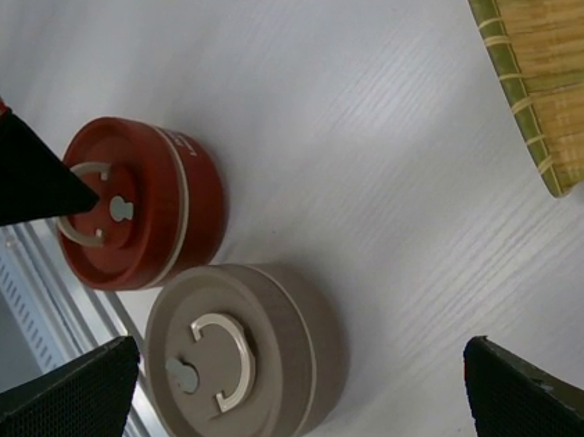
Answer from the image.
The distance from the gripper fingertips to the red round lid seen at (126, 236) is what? 228 millimetres
